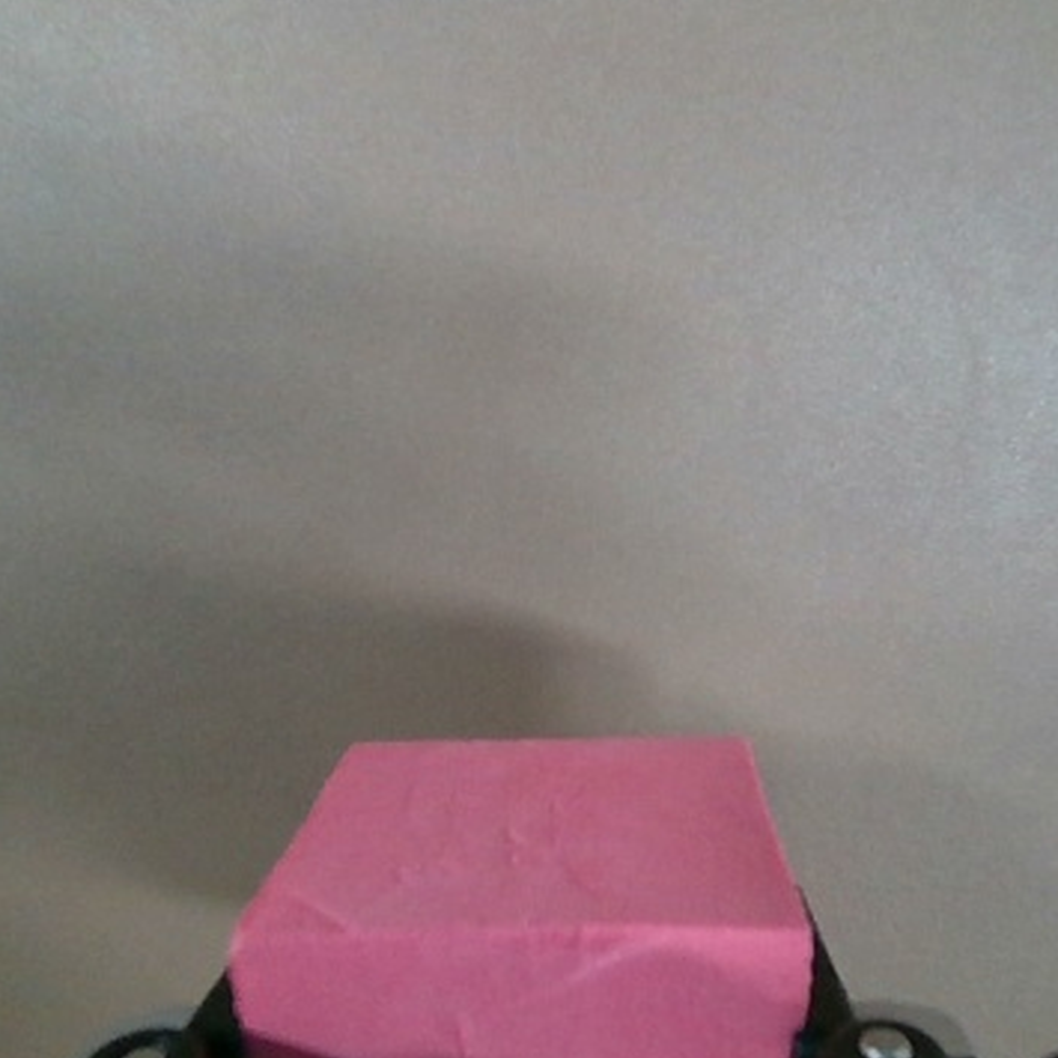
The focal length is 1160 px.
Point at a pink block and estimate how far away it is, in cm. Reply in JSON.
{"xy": [523, 967], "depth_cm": 11.0}
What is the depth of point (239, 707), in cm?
22.8
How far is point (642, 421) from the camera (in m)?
0.219
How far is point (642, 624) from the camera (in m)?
0.224
